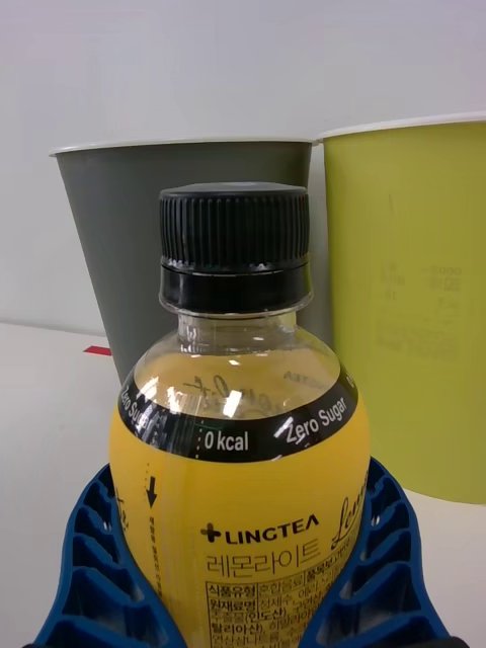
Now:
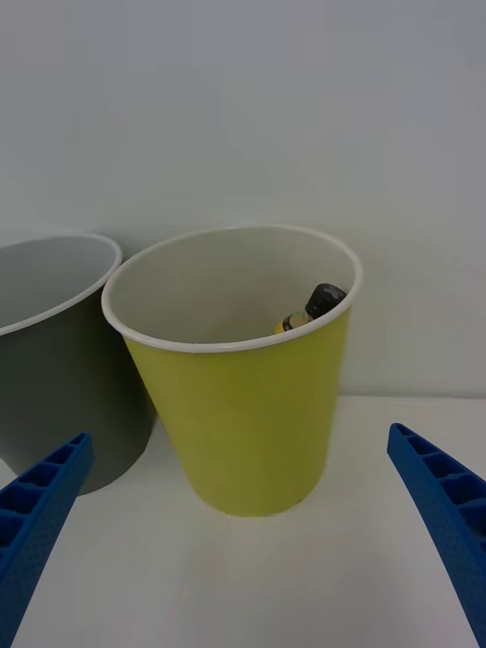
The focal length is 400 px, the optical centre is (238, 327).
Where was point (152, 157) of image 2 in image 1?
[359, 51]
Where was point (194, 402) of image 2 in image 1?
[455, 242]
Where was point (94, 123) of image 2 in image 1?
[302, 13]
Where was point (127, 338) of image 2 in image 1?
[369, 146]
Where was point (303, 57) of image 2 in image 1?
out of view
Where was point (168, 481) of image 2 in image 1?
hidden
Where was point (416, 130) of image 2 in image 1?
out of view
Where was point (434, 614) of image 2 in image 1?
out of view
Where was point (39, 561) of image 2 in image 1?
on the gripper
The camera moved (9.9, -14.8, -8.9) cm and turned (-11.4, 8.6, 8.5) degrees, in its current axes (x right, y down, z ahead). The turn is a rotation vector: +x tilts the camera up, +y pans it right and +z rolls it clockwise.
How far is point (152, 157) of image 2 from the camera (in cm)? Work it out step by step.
Same point in image 1: (359, 51)
Lens distortion: too large to triangulate
Depth ≈ 38.3 cm
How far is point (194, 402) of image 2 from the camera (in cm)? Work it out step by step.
Same point in image 1: (455, 242)
Lens distortion: small
With the camera's turn undone = (455, 242) rotated by (11.4, -8.6, -8.5) degrees = (374, 135)
Shift in y = 135 − 402 = -267 px
Pixels from centre = 135 − 327 = -192 px
Depth = (focal length × move down − pixels from centre × move ahead) ÷ shift = (400 × (-14.8) − (-192) × (-8.9)) ÷ (-267) = (-5920 − 1708.8) ÷ (-267) = -7628.8 ÷ (-267) = 28.6 cm
